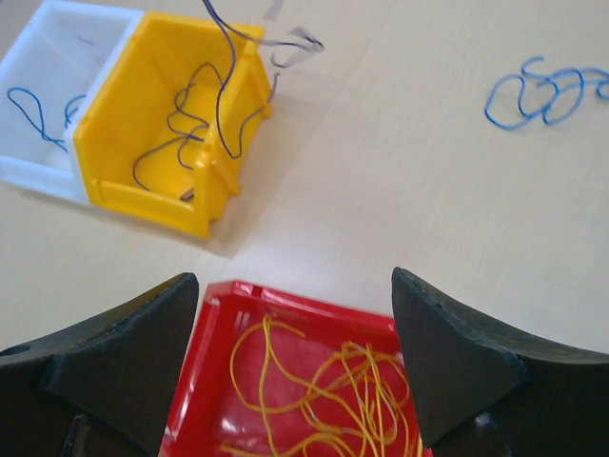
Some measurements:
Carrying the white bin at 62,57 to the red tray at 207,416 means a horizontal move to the right in the frame.
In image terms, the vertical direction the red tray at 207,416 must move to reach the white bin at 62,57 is up.
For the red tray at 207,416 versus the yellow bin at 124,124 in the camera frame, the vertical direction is down.
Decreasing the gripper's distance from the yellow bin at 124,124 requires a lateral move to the left.
